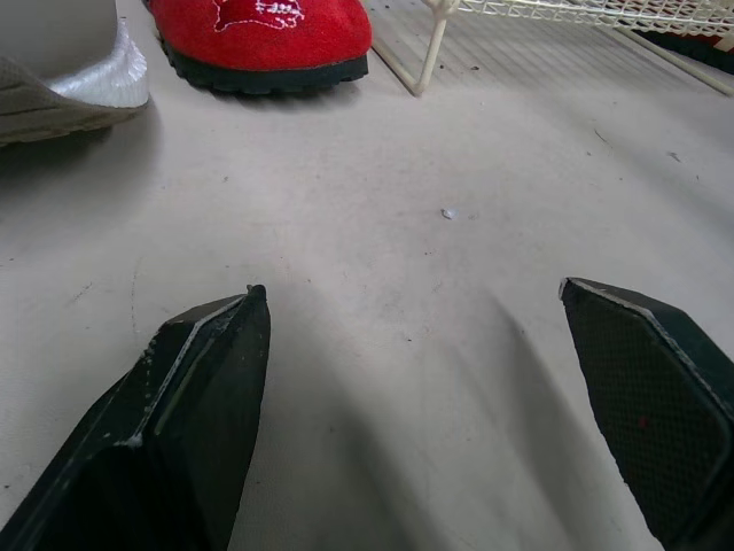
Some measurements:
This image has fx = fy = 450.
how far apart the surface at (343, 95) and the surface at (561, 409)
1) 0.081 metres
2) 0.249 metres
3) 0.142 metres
3
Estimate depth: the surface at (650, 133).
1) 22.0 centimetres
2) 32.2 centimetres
1
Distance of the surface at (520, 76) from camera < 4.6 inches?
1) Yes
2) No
2
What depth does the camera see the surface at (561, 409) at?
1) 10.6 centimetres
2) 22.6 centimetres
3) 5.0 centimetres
1
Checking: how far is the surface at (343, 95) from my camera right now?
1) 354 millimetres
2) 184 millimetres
2
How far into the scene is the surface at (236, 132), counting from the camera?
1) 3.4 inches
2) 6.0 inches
2
